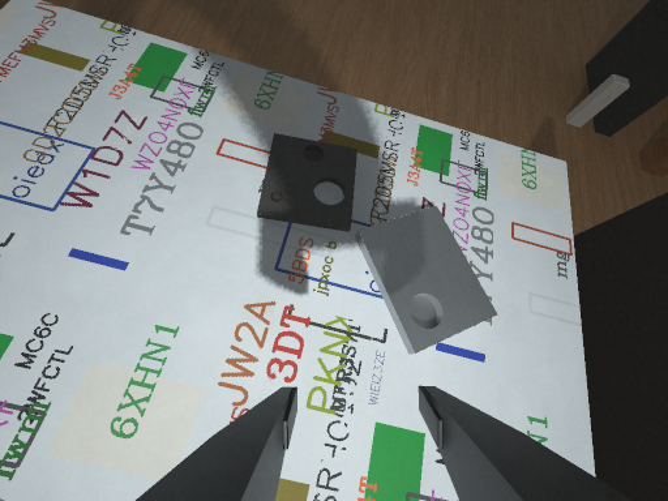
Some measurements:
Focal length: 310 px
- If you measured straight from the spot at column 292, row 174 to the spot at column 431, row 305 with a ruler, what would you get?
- Approx. 8 inches.
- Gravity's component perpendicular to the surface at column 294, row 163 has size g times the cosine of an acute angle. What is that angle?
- Approx. 0 deg.
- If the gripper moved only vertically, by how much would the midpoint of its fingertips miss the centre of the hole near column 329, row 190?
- Approx. 8 inches.
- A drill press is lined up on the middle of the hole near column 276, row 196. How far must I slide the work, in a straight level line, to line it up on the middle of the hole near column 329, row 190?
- Approx. 2 inches.
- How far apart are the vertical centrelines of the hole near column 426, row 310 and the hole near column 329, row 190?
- Approx. 6 inches.
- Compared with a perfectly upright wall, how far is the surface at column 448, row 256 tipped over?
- Approx. 90 deg.
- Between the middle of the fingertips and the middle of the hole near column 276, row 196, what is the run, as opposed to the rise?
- Approx. 8 inches.
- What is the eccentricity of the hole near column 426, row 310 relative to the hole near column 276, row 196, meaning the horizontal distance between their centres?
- Approx. 8 inches.
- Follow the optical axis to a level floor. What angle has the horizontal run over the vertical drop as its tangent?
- Approx. 23 deg.
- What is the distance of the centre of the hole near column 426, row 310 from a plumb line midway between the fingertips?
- Approx. 5 inches.
